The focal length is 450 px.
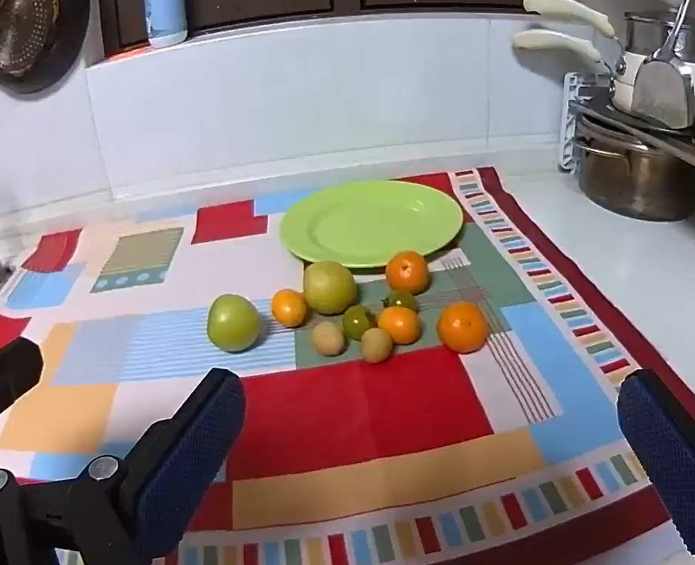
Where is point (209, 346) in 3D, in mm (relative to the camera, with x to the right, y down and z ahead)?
(-129, 61, 405)

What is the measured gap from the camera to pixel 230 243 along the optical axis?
0.566m

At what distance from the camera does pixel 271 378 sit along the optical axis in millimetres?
365

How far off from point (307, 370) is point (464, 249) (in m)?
0.235

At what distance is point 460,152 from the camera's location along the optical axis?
63.9 centimetres

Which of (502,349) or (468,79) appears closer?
(502,349)

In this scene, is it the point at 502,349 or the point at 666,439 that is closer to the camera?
the point at 666,439

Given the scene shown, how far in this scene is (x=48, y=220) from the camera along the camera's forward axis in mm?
620

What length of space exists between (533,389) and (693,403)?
13.4 centimetres

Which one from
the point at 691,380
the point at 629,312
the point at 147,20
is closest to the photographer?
the point at 691,380

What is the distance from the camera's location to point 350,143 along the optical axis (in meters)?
0.632

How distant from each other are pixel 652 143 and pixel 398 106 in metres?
0.352

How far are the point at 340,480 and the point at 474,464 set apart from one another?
0.088 meters

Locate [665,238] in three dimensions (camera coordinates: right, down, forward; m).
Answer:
(0.396, -0.048, 0.464)

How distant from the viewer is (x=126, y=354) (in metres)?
0.403

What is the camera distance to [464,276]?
0.452 m

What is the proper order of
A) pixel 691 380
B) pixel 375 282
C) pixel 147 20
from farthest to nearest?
pixel 147 20 → pixel 375 282 → pixel 691 380

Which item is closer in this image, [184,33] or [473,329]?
[473,329]

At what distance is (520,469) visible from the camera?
263 mm

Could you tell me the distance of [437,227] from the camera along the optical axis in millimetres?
520

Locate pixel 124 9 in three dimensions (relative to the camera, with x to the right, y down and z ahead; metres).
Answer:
(-0.363, -0.391, 0.536)

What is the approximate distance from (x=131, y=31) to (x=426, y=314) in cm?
59.6

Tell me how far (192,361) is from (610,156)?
537 mm
